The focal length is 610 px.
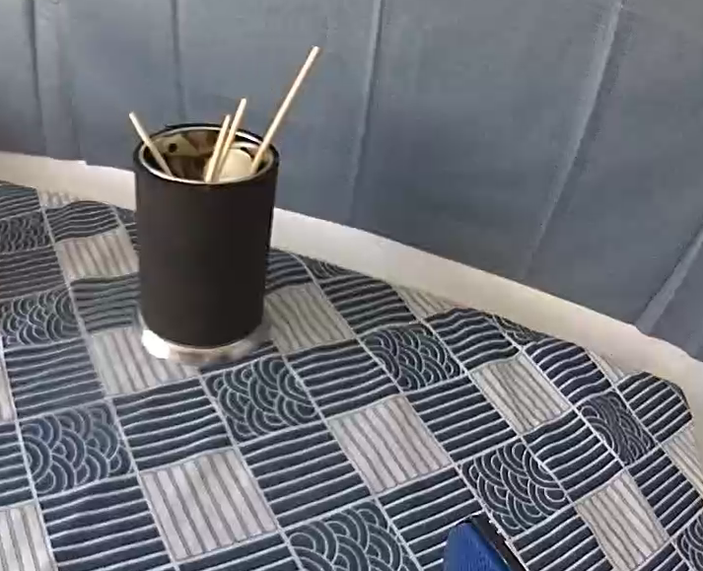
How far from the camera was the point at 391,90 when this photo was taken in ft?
1.838

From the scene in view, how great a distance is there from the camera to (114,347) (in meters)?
0.472

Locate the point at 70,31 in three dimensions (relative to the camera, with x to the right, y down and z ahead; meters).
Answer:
(-0.299, -0.301, 0.595)

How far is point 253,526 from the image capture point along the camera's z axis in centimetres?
37.3

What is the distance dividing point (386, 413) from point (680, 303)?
14.35 inches

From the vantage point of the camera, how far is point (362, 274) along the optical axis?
24.61 inches

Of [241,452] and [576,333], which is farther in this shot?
[576,333]

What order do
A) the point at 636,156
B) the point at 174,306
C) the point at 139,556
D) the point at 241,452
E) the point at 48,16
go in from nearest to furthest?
the point at 139,556 → the point at 241,452 → the point at 174,306 → the point at 636,156 → the point at 48,16

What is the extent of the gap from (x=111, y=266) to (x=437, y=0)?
0.398m

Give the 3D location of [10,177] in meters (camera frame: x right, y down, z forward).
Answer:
(-0.461, -0.163, 0.736)

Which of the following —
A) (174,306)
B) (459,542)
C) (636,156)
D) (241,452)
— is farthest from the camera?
(636,156)

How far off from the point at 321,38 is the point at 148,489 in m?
0.426

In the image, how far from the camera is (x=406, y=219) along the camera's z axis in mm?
638

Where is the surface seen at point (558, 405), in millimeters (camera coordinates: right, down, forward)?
(192, 102, 523)

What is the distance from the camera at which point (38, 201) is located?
628 millimetres

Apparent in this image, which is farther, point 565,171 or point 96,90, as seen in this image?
point 96,90

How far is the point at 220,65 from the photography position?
58.6cm

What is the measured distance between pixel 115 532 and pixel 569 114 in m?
0.510

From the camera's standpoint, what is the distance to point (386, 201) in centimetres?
63.3

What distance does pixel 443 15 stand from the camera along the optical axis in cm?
50.6

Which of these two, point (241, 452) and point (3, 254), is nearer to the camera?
point (241, 452)

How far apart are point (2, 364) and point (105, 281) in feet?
0.447

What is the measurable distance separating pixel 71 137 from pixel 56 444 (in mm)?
445
